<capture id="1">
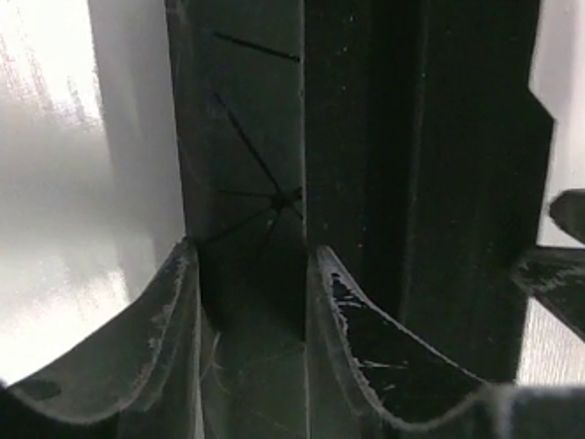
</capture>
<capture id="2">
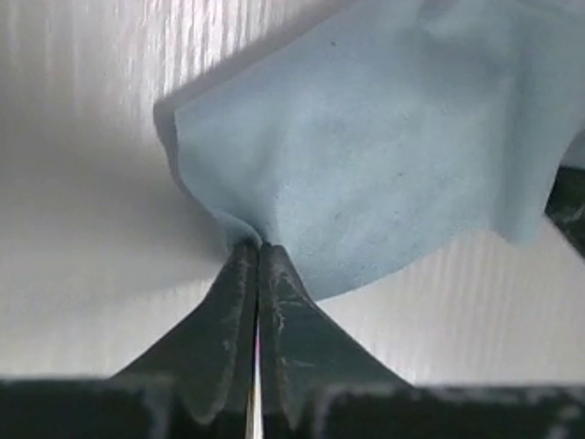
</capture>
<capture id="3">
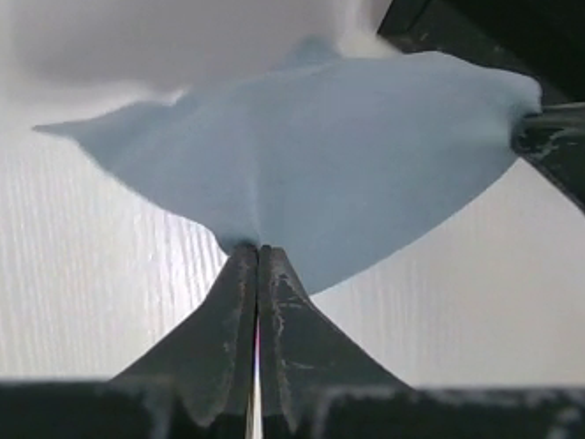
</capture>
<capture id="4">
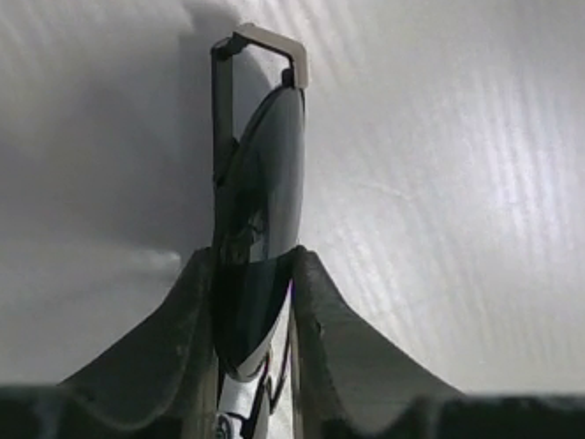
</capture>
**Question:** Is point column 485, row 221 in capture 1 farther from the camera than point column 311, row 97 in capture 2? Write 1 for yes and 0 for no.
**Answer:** 1

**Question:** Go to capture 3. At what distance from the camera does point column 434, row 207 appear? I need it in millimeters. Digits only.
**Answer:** 205

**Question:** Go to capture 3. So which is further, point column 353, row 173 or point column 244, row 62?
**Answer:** point column 244, row 62

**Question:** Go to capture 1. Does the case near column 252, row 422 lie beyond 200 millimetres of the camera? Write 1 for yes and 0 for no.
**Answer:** 0

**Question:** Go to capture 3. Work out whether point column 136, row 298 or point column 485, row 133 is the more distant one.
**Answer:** point column 136, row 298

